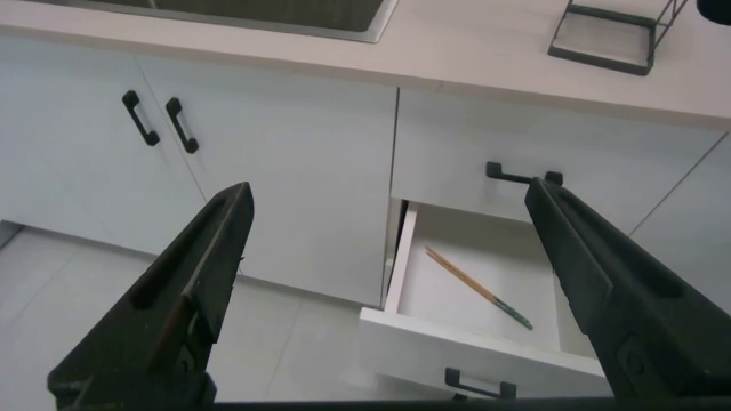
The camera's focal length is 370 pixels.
* **the point at column 382, row 106 depth:** 0.445 meters
* **3D distance between the point at column 57, row 180 and the handle seen at column 520, row 175:** 0.915 meters
* **the drawer seen at column 400, row 268 depth from viewpoint:** 0.528 meters
* **larger camera distance the point at column 358, row 371 or the handle seen at column 520, row 175:** the point at column 358, row 371
* **the point at column 29, row 156 depth (from camera):** 0.743 meters
* **the point at column 339, row 135 z distance from camera:** 0.497 meters
* **the drawer seen at column 400, row 268 ↔ the point at column 339, row 135 distance:** 0.206 meters
* **the point at column 29, row 156–the point at column 54, row 352 distance:** 0.496 meters
